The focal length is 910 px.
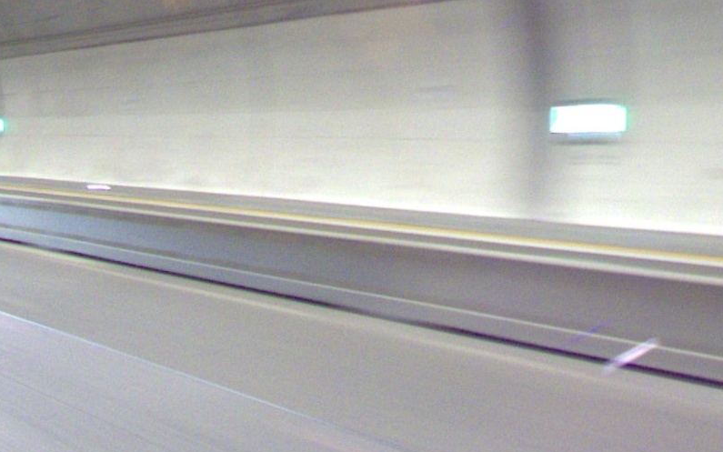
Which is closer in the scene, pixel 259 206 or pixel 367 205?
pixel 367 205

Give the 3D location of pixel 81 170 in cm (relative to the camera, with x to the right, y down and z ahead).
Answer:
(-620, -129, 2199)

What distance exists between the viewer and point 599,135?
10.9m

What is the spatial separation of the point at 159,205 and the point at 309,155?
10.6 feet

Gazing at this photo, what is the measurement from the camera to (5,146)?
25579 mm

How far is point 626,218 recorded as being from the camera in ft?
34.6

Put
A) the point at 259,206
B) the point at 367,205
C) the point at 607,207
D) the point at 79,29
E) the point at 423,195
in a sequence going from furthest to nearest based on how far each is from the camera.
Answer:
the point at 79,29
the point at 259,206
the point at 367,205
the point at 423,195
the point at 607,207

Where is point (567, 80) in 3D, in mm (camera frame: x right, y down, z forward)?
(2611, -1778, 11240)

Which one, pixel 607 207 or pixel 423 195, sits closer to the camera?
pixel 607 207

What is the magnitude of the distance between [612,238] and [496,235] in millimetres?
1430

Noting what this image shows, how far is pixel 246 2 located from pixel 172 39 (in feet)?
9.54

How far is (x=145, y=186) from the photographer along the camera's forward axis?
64.1 ft

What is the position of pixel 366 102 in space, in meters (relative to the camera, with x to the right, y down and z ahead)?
(0.09, -1.89, 14.37)

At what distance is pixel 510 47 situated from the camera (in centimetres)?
1187

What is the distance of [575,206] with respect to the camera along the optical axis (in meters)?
11.2

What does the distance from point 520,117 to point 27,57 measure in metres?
15.6

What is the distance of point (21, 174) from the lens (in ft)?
80.3

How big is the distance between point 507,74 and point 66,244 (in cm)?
568

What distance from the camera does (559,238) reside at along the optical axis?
10661mm

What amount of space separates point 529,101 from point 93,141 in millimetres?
12871

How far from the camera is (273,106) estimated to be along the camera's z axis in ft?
53.5

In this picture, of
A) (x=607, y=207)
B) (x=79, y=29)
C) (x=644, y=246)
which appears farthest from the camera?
(x=79, y=29)
